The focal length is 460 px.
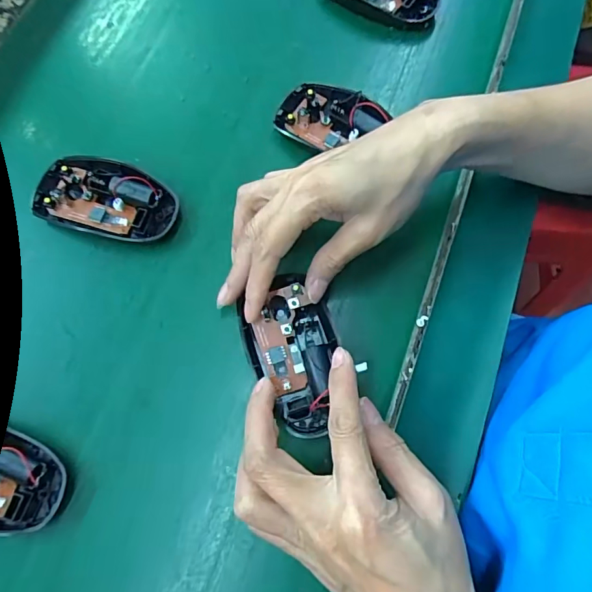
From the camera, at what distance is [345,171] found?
257mm

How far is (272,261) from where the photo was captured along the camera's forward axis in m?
0.27

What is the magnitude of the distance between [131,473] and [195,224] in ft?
0.58

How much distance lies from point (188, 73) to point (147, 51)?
4.4 centimetres

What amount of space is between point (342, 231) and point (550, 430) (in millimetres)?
150

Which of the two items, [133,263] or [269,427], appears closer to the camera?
[269,427]

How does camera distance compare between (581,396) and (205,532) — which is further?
(205,532)

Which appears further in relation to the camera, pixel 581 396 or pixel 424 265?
pixel 424 265

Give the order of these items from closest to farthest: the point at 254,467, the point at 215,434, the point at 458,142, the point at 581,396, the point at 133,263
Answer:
the point at 581,396 → the point at 254,467 → the point at 458,142 → the point at 215,434 → the point at 133,263

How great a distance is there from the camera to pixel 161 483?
0.929ft

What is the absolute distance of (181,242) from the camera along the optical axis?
1.113 ft

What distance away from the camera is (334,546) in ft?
0.70

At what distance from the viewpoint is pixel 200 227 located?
34.6 centimetres

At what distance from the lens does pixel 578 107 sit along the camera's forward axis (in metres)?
0.27

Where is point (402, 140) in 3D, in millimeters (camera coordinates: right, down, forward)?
(60, -87, 258)

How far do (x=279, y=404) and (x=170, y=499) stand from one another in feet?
0.29

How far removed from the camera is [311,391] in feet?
0.95

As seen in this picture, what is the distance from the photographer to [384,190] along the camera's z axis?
258 mm

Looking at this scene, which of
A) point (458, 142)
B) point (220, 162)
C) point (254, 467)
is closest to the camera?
point (254, 467)

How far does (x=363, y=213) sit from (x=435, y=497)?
15.5cm

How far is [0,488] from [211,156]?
269 millimetres

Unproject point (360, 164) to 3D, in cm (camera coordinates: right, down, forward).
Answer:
(3.6, -7.4, 25.7)

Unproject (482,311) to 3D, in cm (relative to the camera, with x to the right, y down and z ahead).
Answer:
(12.3, 1.0, 30.4)
